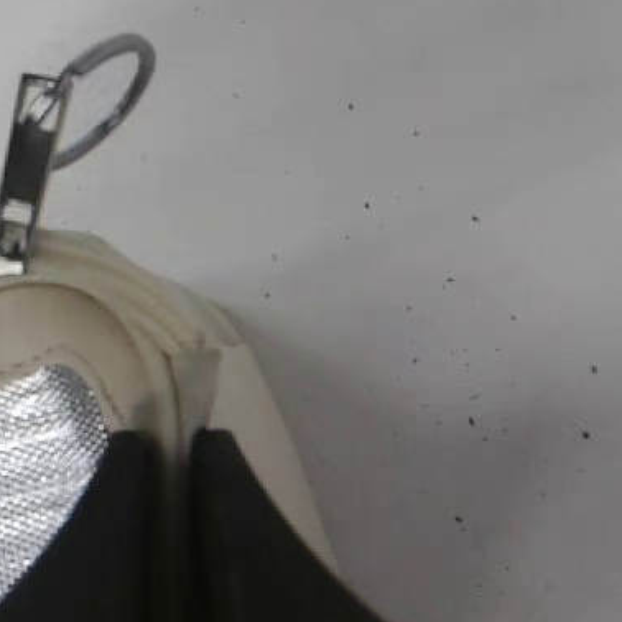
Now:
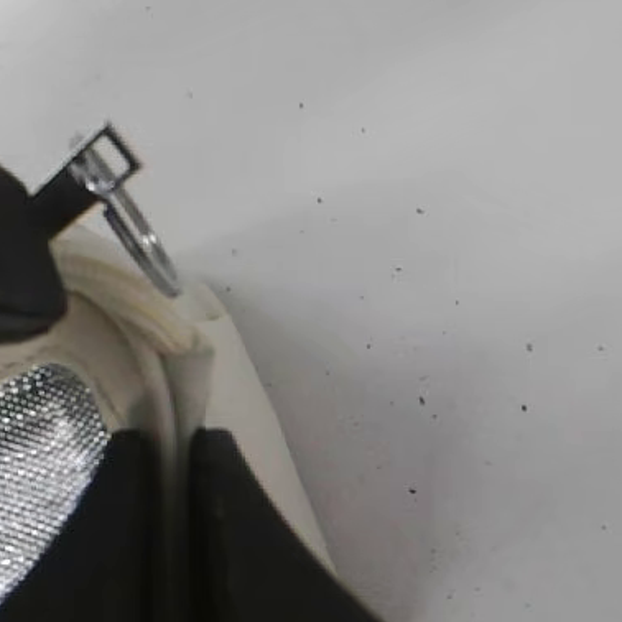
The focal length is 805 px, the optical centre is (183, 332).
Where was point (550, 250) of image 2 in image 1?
[618, 263]
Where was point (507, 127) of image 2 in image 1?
[572, 131]
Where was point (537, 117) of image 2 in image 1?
[605, 120]
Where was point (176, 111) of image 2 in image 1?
[221, 115]
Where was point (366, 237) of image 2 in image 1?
[415, 246]
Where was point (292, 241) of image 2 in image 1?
[336, 248]
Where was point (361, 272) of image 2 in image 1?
[408, 282]
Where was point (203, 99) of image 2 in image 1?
[248, 103]
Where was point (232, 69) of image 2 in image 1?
[280, 73]
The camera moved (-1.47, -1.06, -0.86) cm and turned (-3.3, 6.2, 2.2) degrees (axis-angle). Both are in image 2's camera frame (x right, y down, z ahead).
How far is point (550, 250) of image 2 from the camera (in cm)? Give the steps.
In image 1: (618, 263)
Lens distortion: small
Without the rotation = (618, 263) rotated by (3.3, -6.2, -2.2) degrees = (510, 206)
Shift in y = 206 − 250 = -44 px
Pixels from centre = 206 − 332 = -126 px
Depth = (focal length × move down − pixels from centre × move ahead) / shift = (805 × (-1.06) − (-126) × (-0.86)) / (-44) = (-853.3 − 108.36) / (-44) = -961.66 / (-44) = 21.9 cm
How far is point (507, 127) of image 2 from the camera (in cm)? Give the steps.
In image 1: (572, 131)
Lens distortion: small
Without the rotation = (572, 131) rotated by (3.3, -6.2, -2.2) degrees = (466, 78)
Shift in y = 78 − 127 = -49 px
Pixels from centre = 78 − 332 = -254 px
Depth = (focal length × move down − pixels from centre × move ahead) / shift = (805 × (-1.06) − (-254) × (-0.86)) / (-49) = (-853.3 − 218.44) / (-49) = -1071.74 / (-49) = 21.9 cm
